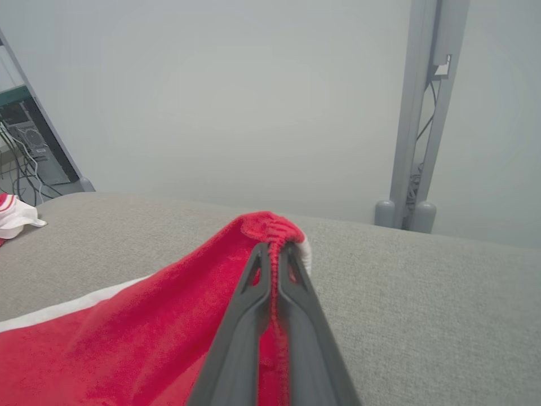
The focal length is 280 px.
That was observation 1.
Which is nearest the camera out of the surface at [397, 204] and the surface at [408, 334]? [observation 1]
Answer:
The surface at [408, 334]
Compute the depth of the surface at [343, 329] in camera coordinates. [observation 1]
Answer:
20.6 cm
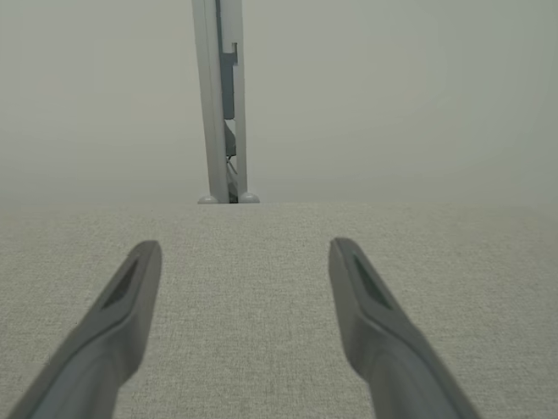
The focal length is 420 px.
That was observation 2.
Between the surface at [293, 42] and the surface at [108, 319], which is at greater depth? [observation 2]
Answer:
The surface at [293, 42]
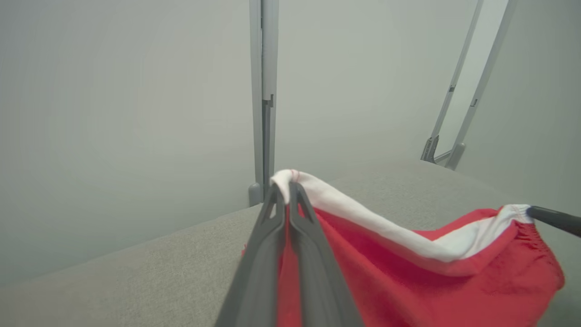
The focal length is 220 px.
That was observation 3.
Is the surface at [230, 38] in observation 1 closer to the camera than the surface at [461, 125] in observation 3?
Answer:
Yes
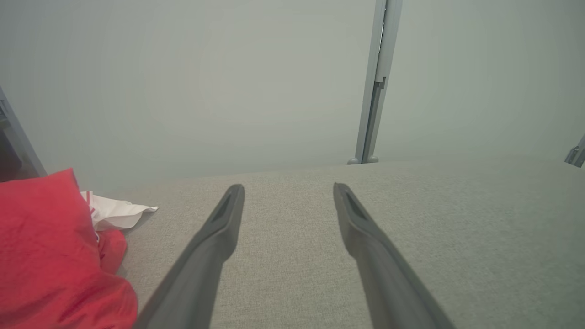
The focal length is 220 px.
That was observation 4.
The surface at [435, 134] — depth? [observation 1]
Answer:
49.0 cm
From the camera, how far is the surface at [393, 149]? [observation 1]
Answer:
52.9 cm
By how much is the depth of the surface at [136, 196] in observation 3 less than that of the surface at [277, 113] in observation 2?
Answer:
20.3 cm
